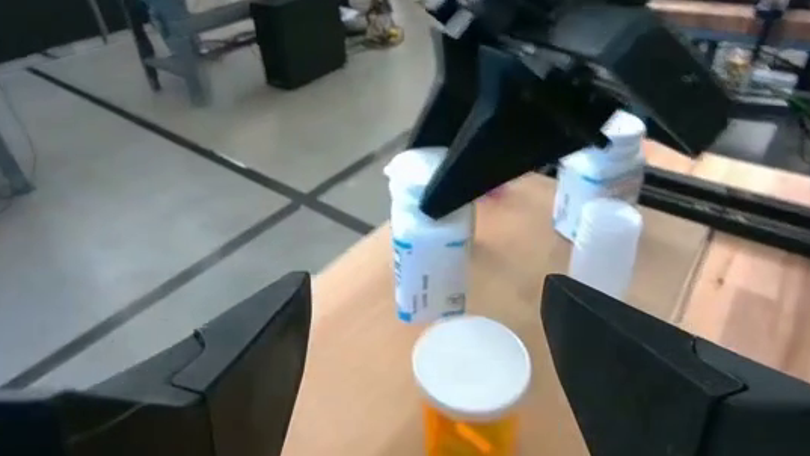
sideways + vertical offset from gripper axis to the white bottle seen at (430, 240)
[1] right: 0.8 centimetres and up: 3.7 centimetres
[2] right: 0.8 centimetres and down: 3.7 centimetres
2
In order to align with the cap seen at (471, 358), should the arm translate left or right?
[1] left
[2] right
2
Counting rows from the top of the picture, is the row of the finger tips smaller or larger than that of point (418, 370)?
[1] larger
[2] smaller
2
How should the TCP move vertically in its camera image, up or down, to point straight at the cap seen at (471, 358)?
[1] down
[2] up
1
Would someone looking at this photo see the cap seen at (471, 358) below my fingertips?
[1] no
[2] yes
2
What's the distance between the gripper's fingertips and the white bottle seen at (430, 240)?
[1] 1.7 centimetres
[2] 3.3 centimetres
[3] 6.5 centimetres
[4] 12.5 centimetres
4
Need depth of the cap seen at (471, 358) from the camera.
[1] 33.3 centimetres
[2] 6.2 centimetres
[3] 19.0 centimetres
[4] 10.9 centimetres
3
